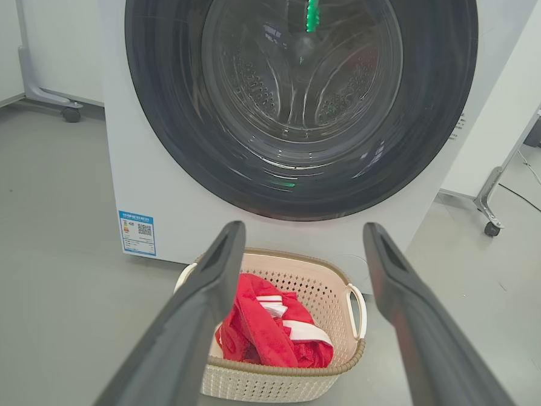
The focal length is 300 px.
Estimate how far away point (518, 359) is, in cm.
69.6
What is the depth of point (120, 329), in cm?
51.8
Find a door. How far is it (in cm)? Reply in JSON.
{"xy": [175, 121], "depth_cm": 45.4}
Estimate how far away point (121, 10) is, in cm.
39.2
